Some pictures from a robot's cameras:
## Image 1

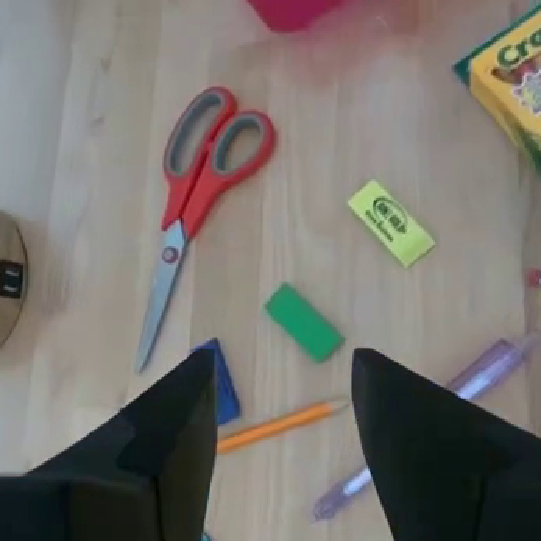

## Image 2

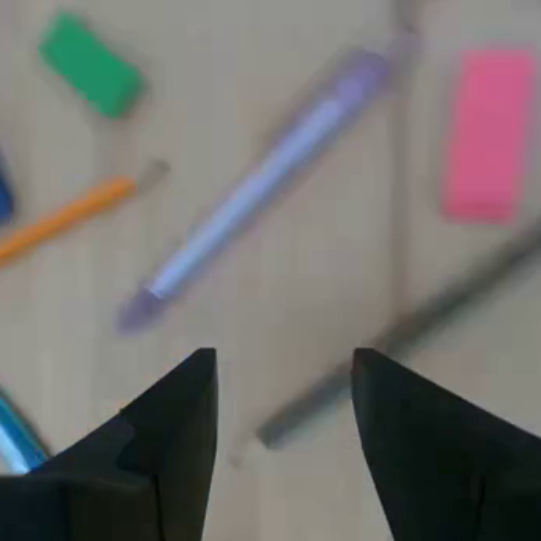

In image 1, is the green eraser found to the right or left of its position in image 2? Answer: right
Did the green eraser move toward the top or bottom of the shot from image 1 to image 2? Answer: top
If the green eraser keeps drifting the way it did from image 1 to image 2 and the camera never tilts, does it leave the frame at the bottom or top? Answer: top
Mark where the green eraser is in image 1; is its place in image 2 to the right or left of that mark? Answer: left
